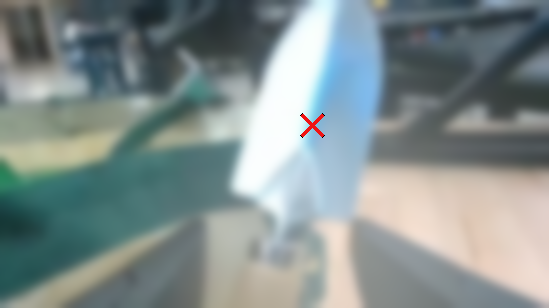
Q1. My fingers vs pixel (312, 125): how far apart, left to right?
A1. 6 millimeters to the right

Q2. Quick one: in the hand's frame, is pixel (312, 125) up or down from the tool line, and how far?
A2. 32 millimeters up

